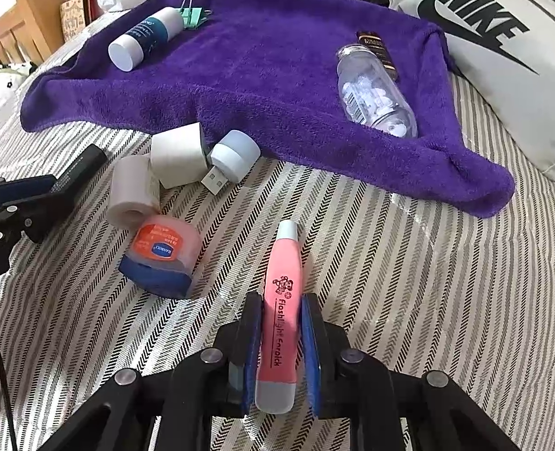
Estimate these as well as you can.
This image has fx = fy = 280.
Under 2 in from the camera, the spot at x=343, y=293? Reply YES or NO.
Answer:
NO
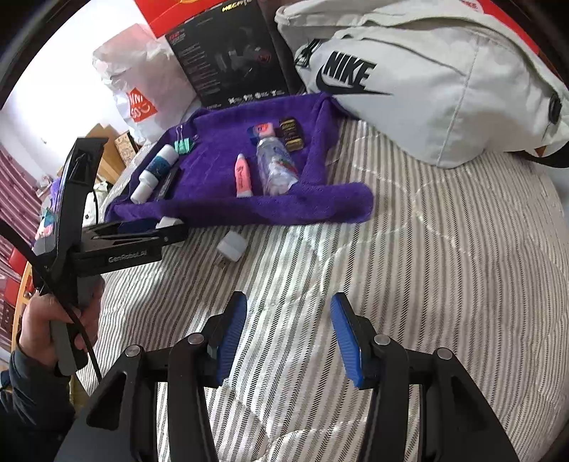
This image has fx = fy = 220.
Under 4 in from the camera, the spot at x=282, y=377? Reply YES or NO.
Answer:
NO
